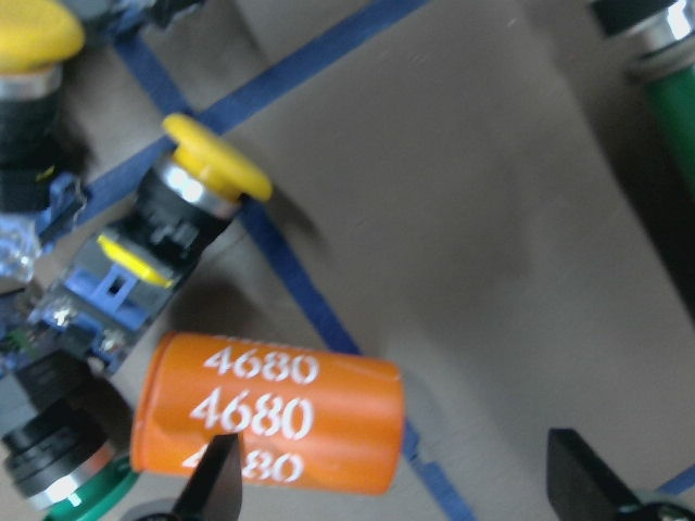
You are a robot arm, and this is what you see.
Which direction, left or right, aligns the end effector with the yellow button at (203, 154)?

left

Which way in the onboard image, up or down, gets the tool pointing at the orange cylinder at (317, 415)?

up

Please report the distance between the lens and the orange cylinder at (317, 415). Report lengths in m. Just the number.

0.155

